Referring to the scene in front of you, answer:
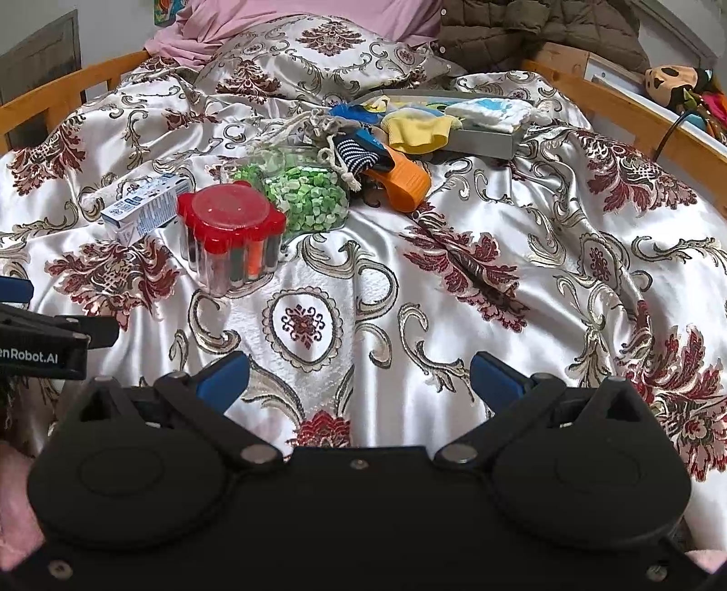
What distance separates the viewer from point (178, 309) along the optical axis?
0.760 ft

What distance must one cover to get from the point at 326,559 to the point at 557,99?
2.452ft

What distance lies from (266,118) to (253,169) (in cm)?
40.7

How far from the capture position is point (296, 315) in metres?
0.268

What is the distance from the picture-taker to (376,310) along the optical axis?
252 millimetres

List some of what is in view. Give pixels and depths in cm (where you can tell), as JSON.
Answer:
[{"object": "red-lidded clear jar", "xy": [229, 232]}, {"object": "striped navy sock", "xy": [359, 157], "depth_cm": 34.1}, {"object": "grey tray", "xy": [481, 143], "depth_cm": 41.8}, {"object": "yellow sock", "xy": [419, 129], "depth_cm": 42.0}]

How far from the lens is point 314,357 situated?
0.242m

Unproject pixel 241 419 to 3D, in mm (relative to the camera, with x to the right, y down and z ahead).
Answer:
(-77, 88, 188)

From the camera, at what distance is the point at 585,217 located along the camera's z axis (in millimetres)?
314

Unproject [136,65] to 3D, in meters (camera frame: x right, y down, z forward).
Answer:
(-0.687, -0.640, 0.684)

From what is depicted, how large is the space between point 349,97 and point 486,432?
0.775 m

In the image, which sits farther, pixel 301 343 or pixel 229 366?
pixel 301 343

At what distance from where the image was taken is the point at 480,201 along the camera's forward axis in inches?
15.88

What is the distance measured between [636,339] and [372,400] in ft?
0.725

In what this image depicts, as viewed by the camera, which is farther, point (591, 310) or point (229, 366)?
point (591, 310)

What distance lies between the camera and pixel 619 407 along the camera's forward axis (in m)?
0.069

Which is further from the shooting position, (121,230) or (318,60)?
(318,60)

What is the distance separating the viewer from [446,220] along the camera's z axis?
1.234 ft
